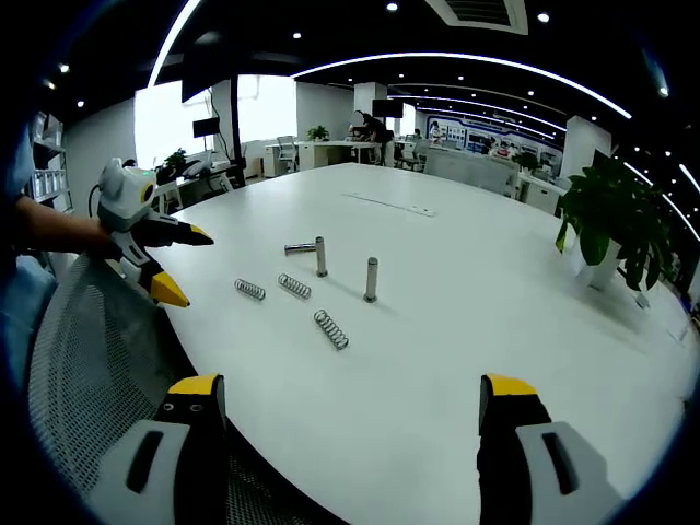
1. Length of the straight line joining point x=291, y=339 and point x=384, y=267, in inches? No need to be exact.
7 in
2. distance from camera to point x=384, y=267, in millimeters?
356 mm
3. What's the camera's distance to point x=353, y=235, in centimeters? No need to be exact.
45 cm
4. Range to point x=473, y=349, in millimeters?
222 mm
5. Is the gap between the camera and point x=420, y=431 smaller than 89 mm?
no
